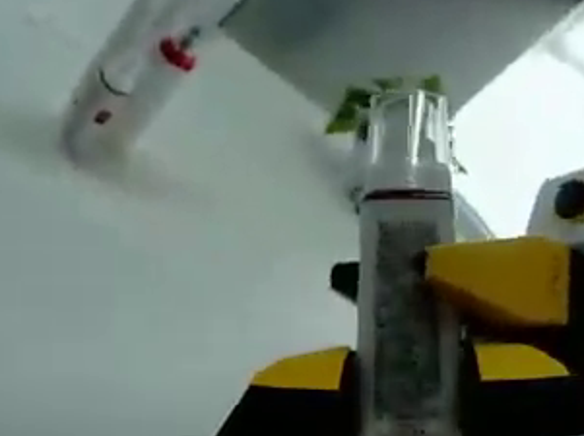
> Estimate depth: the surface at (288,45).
3.07 m
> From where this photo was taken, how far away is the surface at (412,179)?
0.12 m
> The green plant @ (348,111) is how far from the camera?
1.12 m
